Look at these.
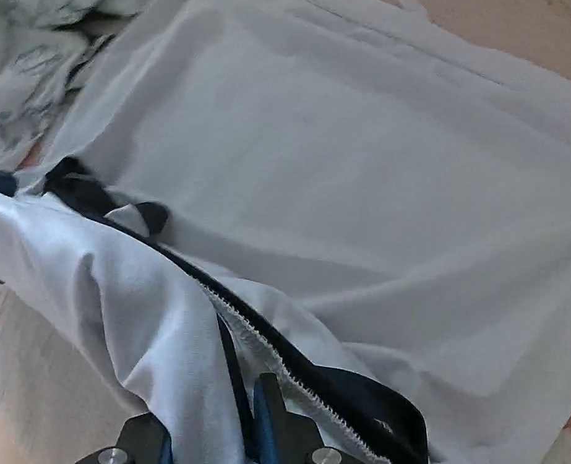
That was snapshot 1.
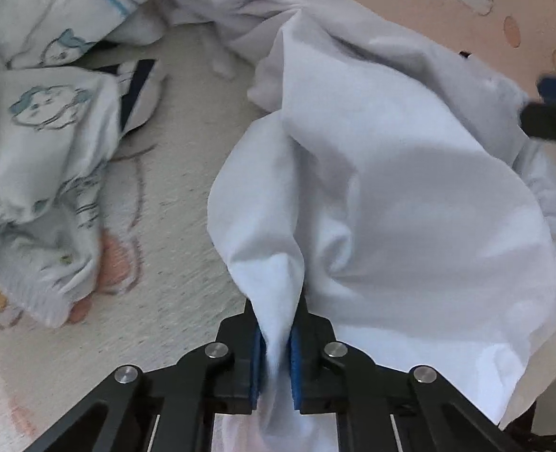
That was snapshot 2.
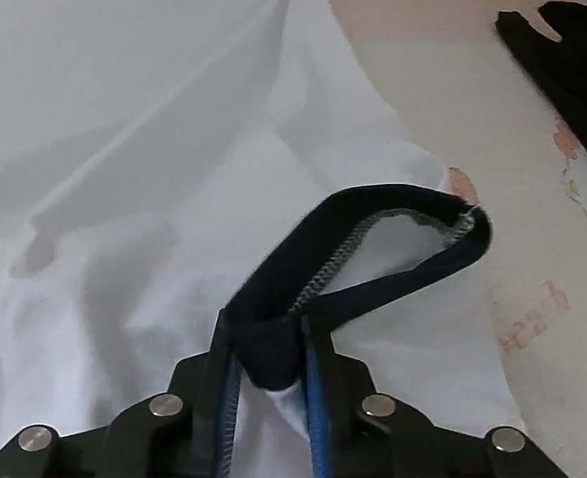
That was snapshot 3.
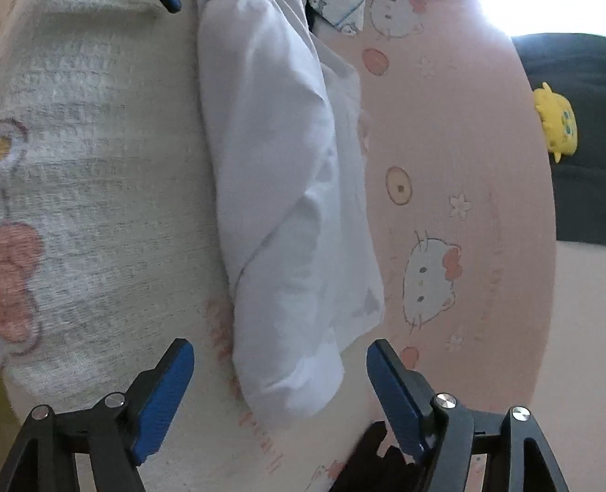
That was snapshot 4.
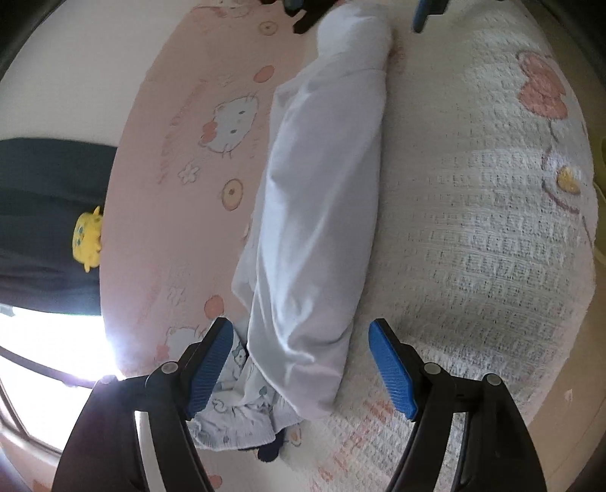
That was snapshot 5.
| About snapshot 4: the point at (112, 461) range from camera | 3.8 cm |
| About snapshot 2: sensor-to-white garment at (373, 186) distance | 10.2 cm |
